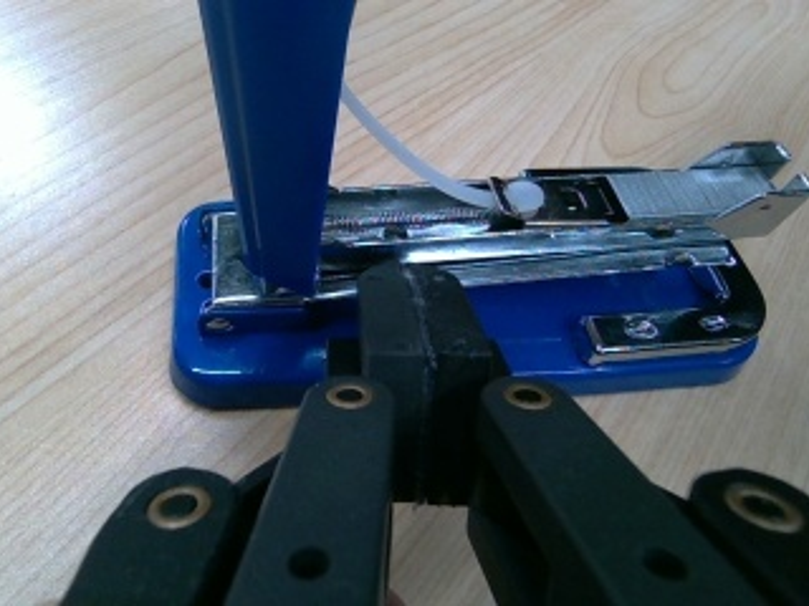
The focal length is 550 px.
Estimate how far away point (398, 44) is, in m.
0.196
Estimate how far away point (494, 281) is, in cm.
11.2
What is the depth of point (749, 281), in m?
0.125
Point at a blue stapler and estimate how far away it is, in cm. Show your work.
Location: (615, 296)
Endpoints: (213, 204), (800, 204)
Size in pixels = 800 − 213 = 587 px
Physical size ≈ 12.6 cm
Depth = focal length × physical size / size in pixels = 550 × 12.6 / 587 = 11.8 cm
